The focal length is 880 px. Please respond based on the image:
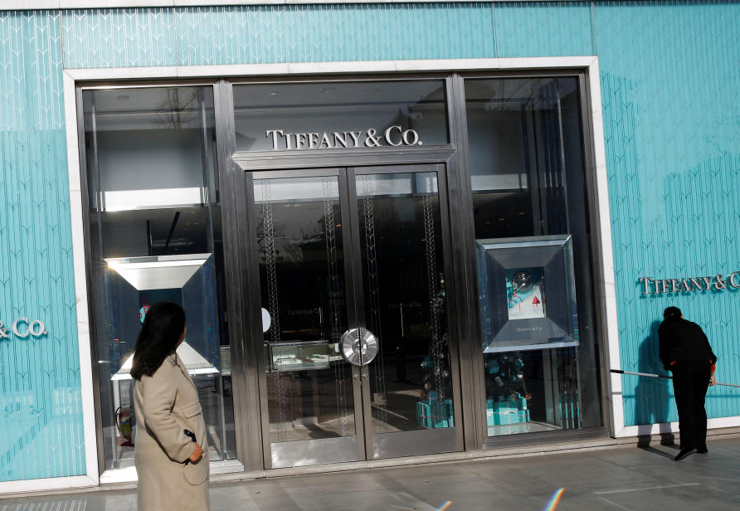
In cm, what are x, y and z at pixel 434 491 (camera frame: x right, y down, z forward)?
(55, 203, 758)

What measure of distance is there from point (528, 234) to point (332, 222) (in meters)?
2.14

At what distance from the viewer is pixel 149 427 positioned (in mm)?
4558

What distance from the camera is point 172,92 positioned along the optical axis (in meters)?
8.62

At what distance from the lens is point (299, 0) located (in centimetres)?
868

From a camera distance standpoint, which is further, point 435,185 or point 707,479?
point 435,185

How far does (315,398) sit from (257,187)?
2.16m

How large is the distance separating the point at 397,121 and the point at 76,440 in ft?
14.5

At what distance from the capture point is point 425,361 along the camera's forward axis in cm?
892

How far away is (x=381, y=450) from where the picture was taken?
8736 mm

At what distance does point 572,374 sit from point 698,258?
180 centimetres

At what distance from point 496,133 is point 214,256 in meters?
3.24

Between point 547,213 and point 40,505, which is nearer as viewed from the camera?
point 40,505

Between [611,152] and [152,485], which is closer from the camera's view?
[152,485]

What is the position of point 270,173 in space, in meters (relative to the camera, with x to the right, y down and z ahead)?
(-0.98, -0.80, 8.63)

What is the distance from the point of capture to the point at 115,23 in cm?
833

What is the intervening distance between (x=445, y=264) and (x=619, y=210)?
1934 mm

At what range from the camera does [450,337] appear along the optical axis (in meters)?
8.95

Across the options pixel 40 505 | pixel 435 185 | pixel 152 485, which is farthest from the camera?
pixel 435 185

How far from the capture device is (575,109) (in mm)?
9491

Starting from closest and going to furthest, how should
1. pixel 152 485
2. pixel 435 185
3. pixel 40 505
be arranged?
pixel 152 485
pixel 40 505
pixel 435 185

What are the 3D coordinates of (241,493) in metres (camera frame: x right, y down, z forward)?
(-1.15, 2.13, 7.80)

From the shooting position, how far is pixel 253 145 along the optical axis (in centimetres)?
866
